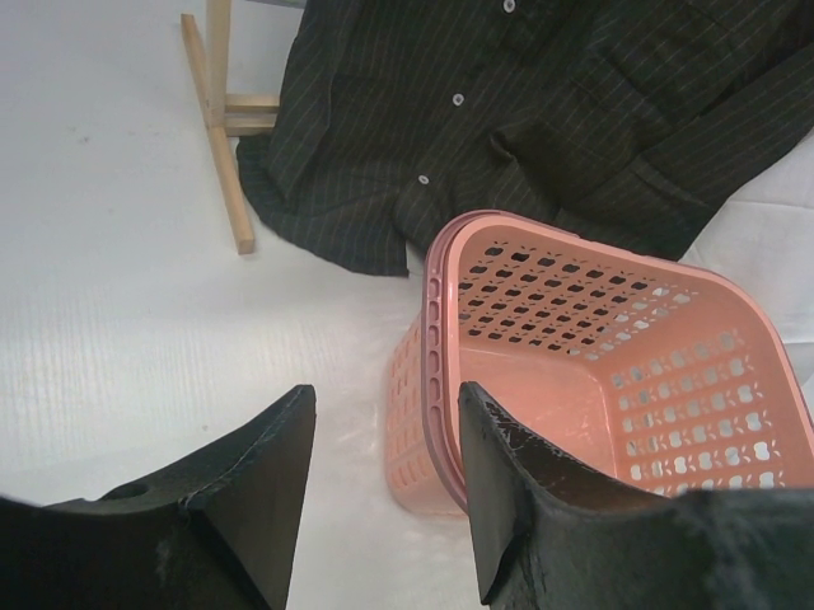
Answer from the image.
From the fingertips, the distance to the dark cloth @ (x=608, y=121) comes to 377 mm.
